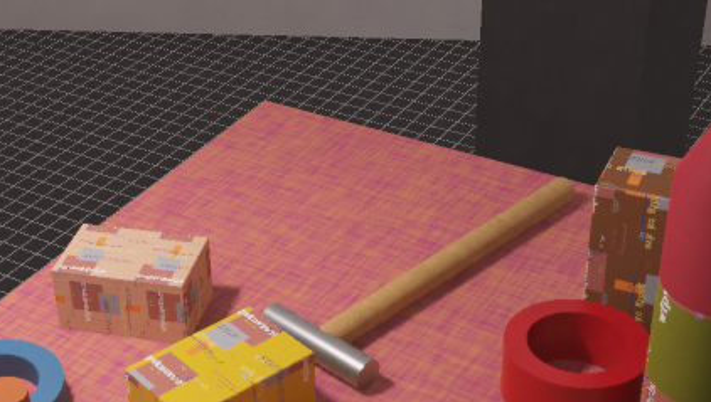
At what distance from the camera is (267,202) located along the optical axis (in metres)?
1.303

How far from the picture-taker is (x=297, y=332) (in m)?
1.089

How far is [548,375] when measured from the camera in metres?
1.004

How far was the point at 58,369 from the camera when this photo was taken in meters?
1.048

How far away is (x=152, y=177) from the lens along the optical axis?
9.138ft

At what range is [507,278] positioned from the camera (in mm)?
1194

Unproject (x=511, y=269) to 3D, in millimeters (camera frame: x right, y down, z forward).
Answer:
(136, 61, 1204)

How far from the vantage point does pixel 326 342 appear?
107.4 cm

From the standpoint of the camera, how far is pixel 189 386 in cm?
96.9

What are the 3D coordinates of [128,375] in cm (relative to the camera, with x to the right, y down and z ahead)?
(-16.7, 13.0, 98.5)

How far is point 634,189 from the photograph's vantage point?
3.373ft
